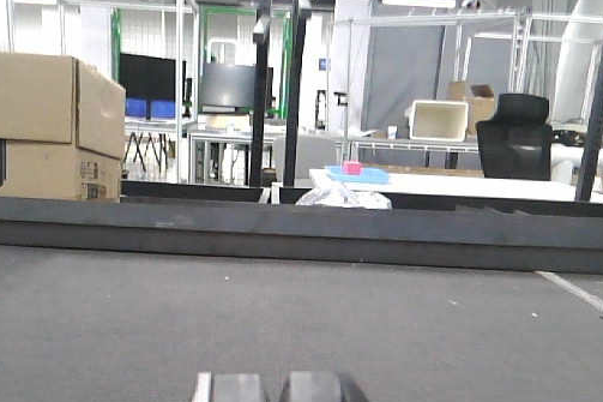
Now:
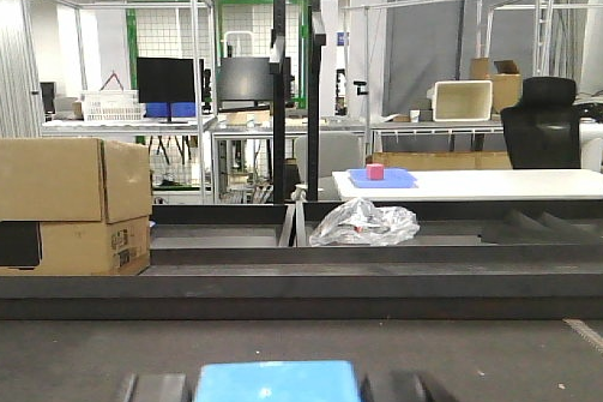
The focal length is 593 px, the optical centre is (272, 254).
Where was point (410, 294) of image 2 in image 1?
[385, 236]
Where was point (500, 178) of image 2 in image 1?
[473, 181]
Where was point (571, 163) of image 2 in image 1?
[541, 178]
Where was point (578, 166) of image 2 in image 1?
[548, 179]
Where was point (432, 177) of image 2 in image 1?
[406, 177]
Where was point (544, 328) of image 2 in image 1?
[517, 275]
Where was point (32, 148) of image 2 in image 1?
[4, 61]
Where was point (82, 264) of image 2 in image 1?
[47, 188]
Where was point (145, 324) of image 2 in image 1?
[110, 253]
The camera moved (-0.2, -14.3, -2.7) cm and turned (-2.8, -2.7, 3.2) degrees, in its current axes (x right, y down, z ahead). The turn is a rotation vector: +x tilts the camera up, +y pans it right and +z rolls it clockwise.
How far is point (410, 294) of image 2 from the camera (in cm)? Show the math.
Same point in image 1: (385, 236)
Lens distortion: small
Without the rotation = (385, 236) rotated by (2.8, 2.7, -3.2) degrees = (413, 199)
Parallax in y = 199 - 294 = -95 px
Pixels from centre = 199 - 254 = -55 px
Depth = (focal length * move down - pixels from centre * move ahead) / parallax = (593 * (-14.3) - (-55) * (-2.7)) / (-95) = (-8479.9 - 148.5) / (-95) = -8628.4 / (-95) = 90.8 cm
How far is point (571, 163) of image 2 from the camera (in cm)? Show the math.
Same point in image 1: (541, 178)
Lens distortion: small
Without the rotation = (541, 178) rotated by (2.8, 2.7, -3.2) degrees = (572, 130)
Parallax in y = 130 - 163 = -33 px
Pixels from centre = 130 - 254 = -124 px
Depth = (focal length * move down - pixels from centre * move ahead) / parallax = (593 * (-14.3) - (-124) * (-2.7)) / (-33) = (-8479.9 - 334.8) / (-33) = -8814.7 / (-33) = 267.1 cm
